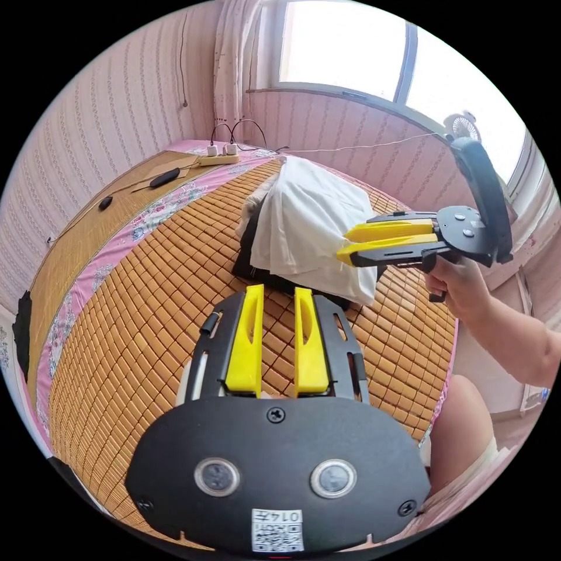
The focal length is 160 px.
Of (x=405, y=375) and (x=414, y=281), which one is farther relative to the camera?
(x=414, y=281)

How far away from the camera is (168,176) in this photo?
56.9 cm

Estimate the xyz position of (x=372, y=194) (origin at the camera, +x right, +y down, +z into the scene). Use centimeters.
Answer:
(37.7, -38.2, 56.4)

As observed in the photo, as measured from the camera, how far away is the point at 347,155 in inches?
38.36

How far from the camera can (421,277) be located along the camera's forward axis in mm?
374

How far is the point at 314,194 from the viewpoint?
0.277m

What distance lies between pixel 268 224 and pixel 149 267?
343mm

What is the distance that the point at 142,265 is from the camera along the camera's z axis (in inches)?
13.99

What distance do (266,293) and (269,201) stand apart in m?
0.177

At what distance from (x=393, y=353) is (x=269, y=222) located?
0.355 meters

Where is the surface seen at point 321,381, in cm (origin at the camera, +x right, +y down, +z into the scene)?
(1.7, 4.0, 6.2)

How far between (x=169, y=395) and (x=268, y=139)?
1.864m

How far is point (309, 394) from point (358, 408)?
22 mm

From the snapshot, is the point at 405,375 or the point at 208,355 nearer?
the point at 208,355

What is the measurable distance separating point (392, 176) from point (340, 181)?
1024 mm

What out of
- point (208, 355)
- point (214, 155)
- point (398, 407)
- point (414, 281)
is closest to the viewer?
point (208, 355)

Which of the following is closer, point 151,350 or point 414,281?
point 151,350

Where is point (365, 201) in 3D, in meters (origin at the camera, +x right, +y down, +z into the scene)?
(0.206, -0.209, 0.346)

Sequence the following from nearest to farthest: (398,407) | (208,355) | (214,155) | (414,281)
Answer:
(208,355)
(398,407)
(414,281)
(214,155)

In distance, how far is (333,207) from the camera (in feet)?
0.912

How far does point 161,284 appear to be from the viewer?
33.3 centimetres

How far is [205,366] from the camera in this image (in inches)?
2.59

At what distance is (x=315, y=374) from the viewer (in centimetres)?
6.5
